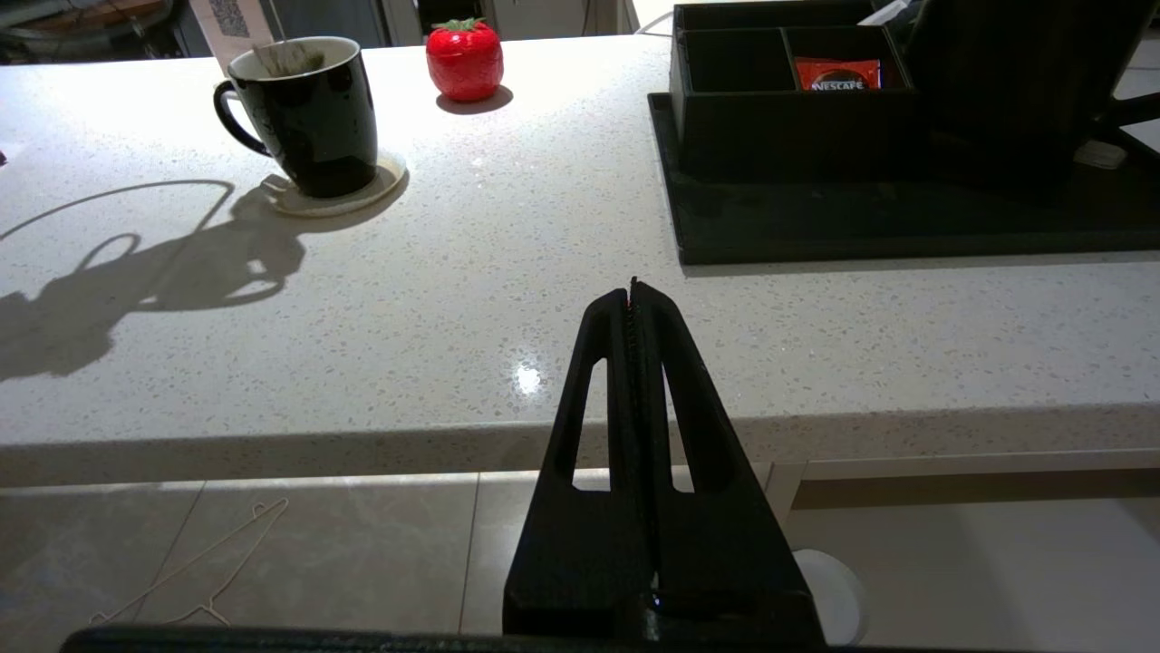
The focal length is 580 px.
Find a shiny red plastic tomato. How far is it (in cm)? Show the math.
Pixel: (465, 55)
Opposite edges: (429, 64), (501, 56)
Size in pixels = sqrt((501 - 429)^2 + (64 - 56)^2) = 72 px
Real size: about 6.8 cm
Depth = focal length * real size / size in pixels = 580 * 6.8 / 72 = 54.8 cm
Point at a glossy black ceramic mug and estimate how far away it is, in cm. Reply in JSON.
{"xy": [312, 107], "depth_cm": 39.3}
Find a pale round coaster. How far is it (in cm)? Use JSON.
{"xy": [292, 202], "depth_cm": 44.2}
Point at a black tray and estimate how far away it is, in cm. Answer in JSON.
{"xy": [743, 223], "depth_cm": 38.2}
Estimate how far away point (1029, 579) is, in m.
1.014
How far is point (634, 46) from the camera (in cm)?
66.8
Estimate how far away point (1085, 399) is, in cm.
26.8
